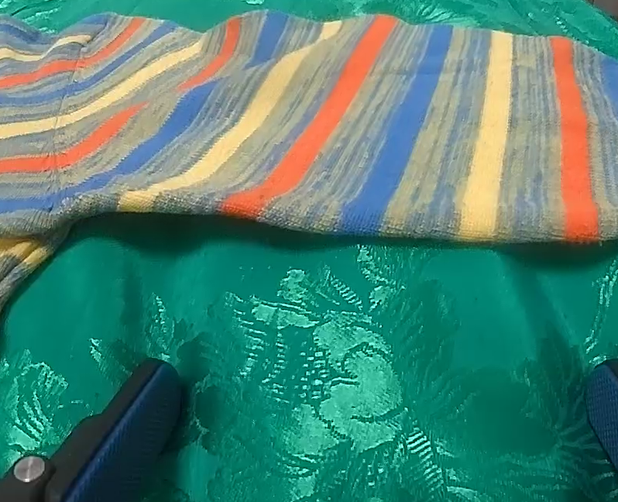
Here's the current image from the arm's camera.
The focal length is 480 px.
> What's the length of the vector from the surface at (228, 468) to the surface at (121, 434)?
Roughly 24 mm in a straight line.
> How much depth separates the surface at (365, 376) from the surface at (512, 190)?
Roughly 24 mm.
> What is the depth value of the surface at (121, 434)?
82 mm, roughly.
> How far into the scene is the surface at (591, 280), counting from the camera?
108 mm from the camera.
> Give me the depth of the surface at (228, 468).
Approximately 93 mm.
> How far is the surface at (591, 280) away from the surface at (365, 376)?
Looks like 64 mm.
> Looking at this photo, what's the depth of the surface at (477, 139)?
145 mm from the camera.
